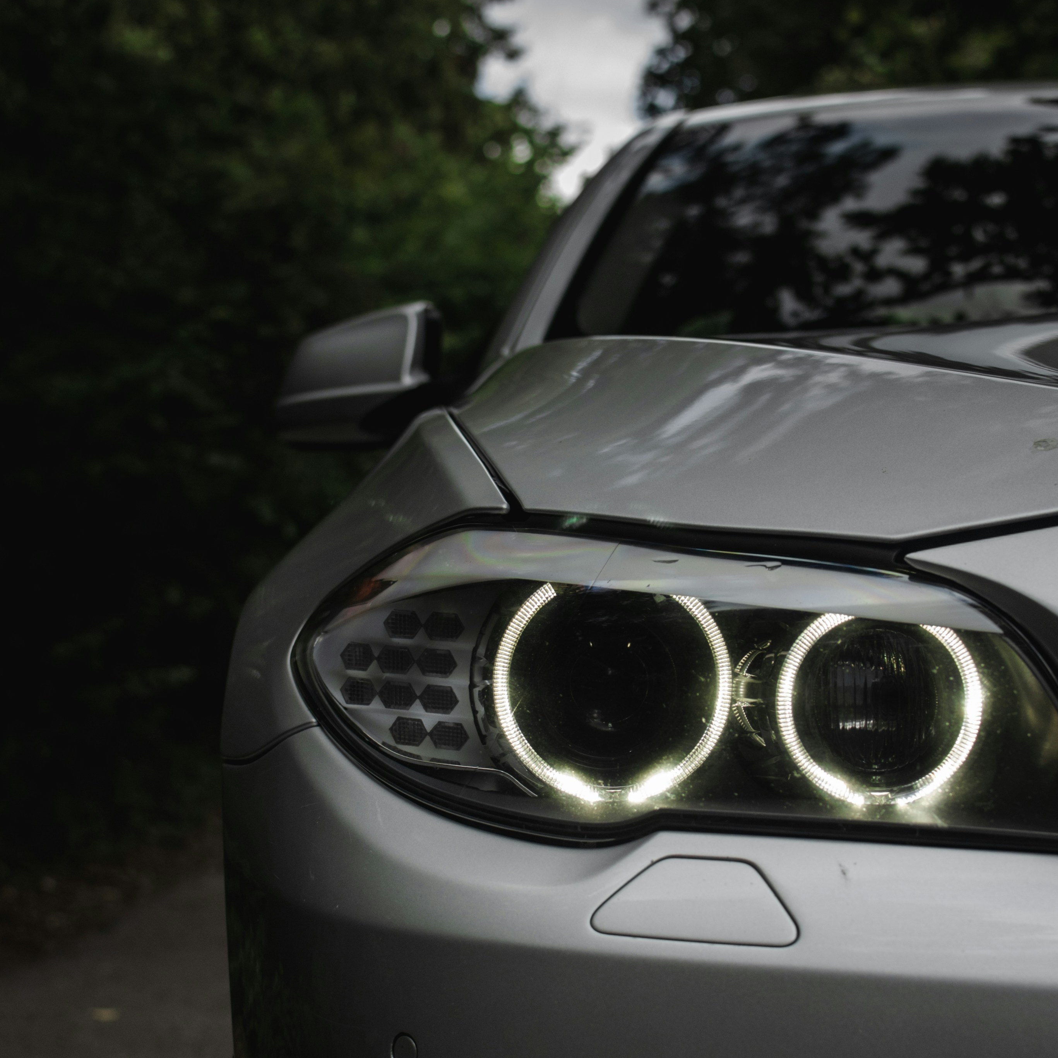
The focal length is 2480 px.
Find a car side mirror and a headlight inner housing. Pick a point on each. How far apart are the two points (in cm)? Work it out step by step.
Car side mirror: pixel (363, 379), depth ≈ 239.8 cm
Headlight inner housing: pixel (697, 695), depth ≈ 150.5 cm
Offset in the image plane ≈ 42.5 cm
Depth offset = 239.8 - 150.5 = 89.3 cm
Total distance = √(offset in the image plane² + depth offset²) = √(42.5² + 89.3²) = 98.9 cm
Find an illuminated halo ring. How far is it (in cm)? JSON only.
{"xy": [569, 776], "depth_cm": 150.2}
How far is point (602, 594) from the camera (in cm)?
152.3
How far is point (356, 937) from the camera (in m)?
1.470
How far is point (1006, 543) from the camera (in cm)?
146.2
